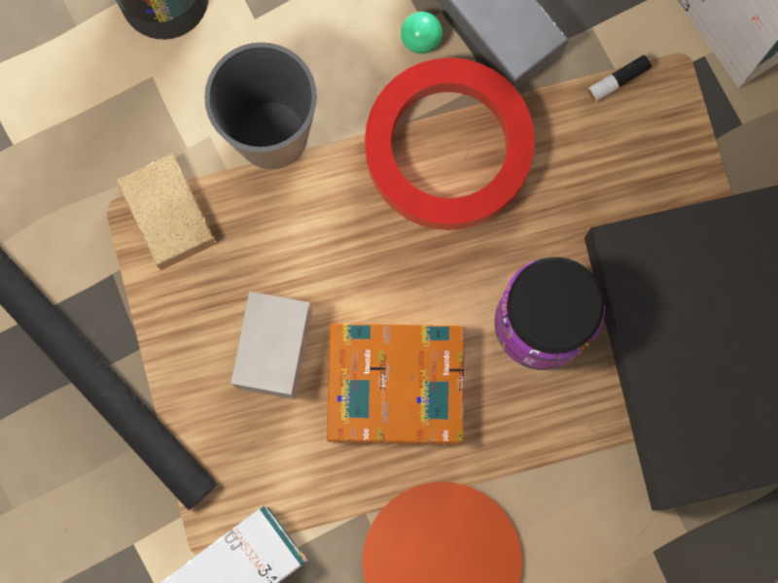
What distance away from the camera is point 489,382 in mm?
1116

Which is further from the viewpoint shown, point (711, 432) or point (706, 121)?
point (706, 121)

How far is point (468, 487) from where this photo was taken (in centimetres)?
110.3

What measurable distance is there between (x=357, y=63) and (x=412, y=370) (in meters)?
0.21

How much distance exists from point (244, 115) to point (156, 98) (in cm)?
6.1

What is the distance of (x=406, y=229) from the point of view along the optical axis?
44.47 inches

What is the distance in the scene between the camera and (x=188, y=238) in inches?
43.47

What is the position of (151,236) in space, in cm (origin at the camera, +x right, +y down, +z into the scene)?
(-15.2, -3.5, 110.4)

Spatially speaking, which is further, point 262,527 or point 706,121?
point 706,121

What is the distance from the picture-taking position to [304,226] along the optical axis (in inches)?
44.49

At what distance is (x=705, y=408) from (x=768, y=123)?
20.3cm

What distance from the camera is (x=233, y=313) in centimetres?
112.2

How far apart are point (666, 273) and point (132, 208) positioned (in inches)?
13.49

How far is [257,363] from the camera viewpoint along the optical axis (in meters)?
1.07

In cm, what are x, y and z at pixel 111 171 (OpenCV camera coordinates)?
(-18.3, -7.9, 113.6)

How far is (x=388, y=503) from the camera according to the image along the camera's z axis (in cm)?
110.2

